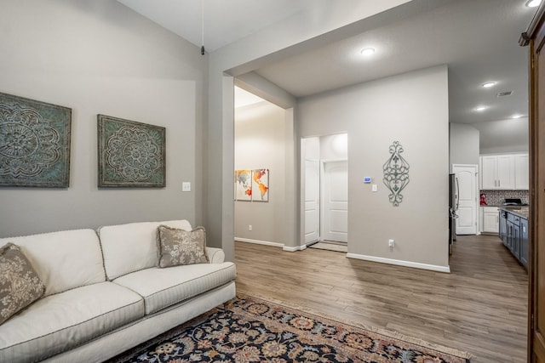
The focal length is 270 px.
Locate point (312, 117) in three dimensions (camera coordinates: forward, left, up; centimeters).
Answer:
(540, -80, 127)

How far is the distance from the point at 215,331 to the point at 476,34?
4343 millimetres

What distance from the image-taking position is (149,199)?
3172 mm

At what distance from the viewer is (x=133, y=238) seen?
2625mm

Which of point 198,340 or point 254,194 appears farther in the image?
point 254,194

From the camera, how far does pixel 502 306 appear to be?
9.42 feet

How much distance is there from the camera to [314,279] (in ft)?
12.2

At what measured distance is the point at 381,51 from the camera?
3.70m

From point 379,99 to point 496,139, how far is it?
17.2ft

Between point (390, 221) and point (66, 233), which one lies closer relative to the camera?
point (66, 233)

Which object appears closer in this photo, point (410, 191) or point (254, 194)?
point (410, 191)

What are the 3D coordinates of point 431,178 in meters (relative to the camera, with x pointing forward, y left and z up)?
(4.13, -2.41, 0.04)

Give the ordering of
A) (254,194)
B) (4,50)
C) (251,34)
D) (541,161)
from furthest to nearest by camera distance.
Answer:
(254,194) > (251,34) > (4,50) > (541,161)

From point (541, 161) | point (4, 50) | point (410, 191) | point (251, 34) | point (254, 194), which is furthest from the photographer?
point (254, 194)

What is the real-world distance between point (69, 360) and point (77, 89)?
2.27m

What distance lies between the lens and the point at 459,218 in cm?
725

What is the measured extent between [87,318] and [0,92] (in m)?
1.88

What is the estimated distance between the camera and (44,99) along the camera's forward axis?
93.7 inches

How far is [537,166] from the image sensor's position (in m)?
1.47

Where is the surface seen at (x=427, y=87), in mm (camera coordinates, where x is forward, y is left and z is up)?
(4172, -2368, 1435)

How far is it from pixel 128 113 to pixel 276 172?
11.1 feet

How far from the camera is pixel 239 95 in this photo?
5.65 m

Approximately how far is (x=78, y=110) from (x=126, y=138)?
488 mm
